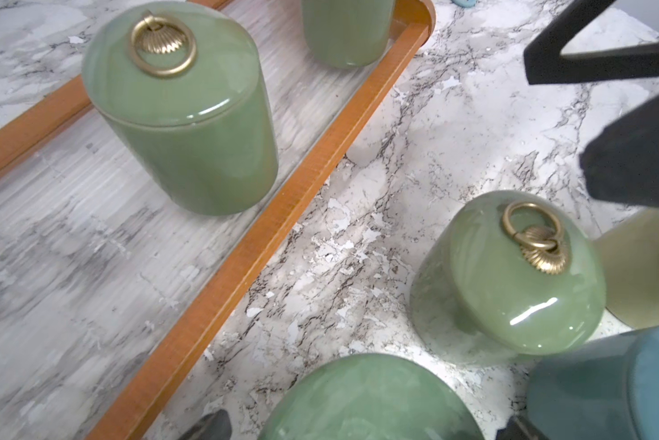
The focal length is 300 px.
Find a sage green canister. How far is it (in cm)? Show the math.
Pixel: (173, 81)
Edge pixels: (133, 153), (257, 51)
Apparent size = sqrt((257 - 133)^2 + (153 - 51)^2) = 161 px
Physical size: about 7.1 cm
Distance = focal length * physical size / apparent size = 300 * 7.1 / 161 = 13.2 cm
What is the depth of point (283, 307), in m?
0.192
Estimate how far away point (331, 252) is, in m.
0.211
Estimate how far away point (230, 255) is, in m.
0.180
